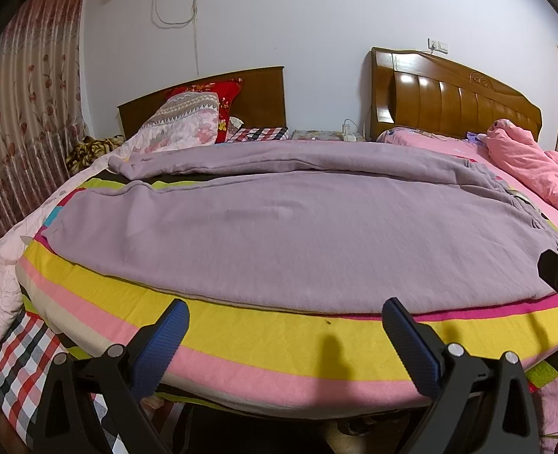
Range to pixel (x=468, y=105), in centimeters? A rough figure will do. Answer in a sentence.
Pixel (x=468, y=105) has a depth from the camera of 110 centimeters.
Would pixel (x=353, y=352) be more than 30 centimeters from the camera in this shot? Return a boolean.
false
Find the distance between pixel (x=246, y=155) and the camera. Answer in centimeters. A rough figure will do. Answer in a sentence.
Relative to the camera, pixel (x=246, y=155) sits at a depth of 43 centimeters.
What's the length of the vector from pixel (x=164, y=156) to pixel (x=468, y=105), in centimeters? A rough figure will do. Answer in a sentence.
The real-world distance between pixel (x=164, y=156) and pixel (x=468, y=105) is approximately 188 centimeters.
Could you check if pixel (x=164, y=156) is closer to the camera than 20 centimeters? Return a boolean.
false
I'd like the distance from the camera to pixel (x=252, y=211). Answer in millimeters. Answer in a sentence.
The distance between the lens and pixel (x=252, y=211) is 267 millimeters.
